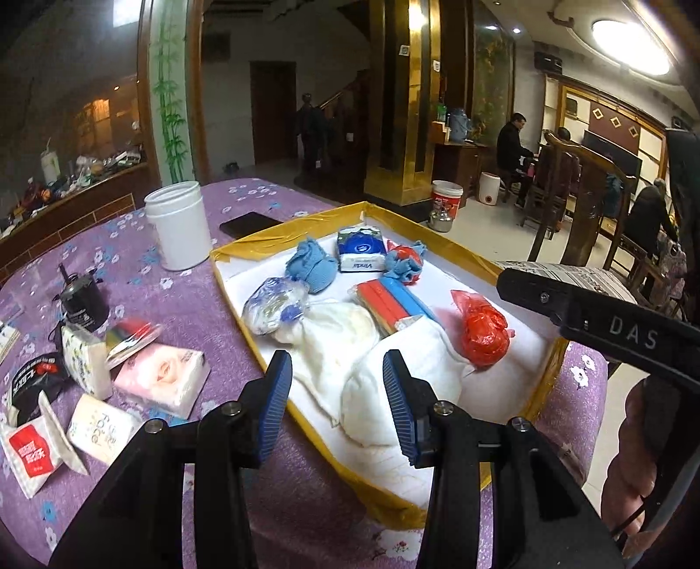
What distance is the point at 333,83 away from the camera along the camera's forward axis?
11.906 feet

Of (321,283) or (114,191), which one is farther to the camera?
(114,191)

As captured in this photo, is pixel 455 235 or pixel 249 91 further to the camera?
pixel 249 91

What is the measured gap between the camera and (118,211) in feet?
2.62

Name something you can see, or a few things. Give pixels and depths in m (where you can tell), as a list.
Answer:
- dark phone (249, 225): 0.393 m
- small black pot (83, 301)
- yellow-rimmed tray (437, 244): 0.279 m
- tissue pack (360, 249): 0.283 m
- white jar (174, 228): 0.273 m
- red plastic bag (483, 337): 0.173 m

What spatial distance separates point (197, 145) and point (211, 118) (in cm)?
310.3

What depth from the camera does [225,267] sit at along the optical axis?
0.896 ft

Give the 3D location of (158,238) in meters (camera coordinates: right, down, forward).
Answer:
(-0.218, -0.060, 0.275)

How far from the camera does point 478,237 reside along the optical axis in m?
1.98

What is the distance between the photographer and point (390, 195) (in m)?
1.97

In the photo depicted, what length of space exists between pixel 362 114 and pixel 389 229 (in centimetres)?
303.1

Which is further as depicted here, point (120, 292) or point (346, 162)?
point (346, 162)

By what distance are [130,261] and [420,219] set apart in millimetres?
2172

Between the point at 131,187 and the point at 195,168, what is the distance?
350 millimetres

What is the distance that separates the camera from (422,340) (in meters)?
0.17

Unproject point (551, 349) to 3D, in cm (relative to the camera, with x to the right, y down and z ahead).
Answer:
(19.5, 5.6, 18.2)

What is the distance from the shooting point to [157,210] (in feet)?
0.84

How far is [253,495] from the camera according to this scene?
116mm
